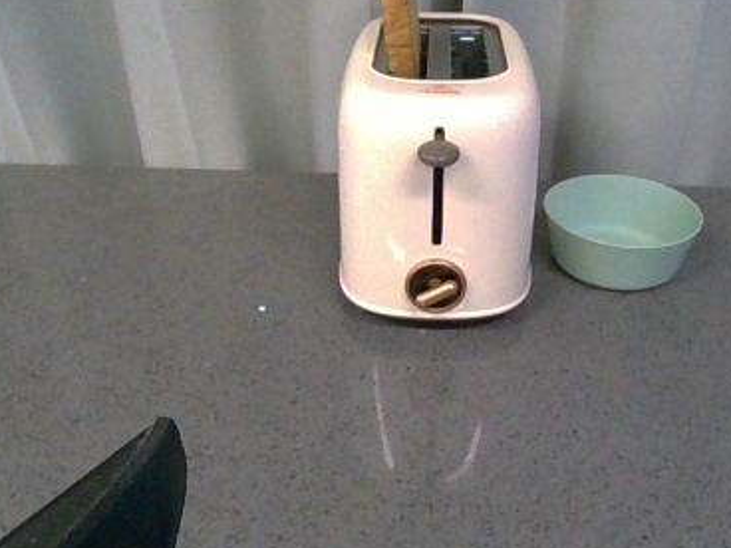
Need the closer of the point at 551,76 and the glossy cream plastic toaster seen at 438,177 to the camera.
glossy cream plastic toaster seen at 438,177
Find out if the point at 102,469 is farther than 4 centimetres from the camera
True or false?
true
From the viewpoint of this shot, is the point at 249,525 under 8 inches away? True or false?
false
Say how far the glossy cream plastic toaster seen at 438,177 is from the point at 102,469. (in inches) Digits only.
15.5
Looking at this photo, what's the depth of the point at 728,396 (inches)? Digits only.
18.7
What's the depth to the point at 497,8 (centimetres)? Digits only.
65.7
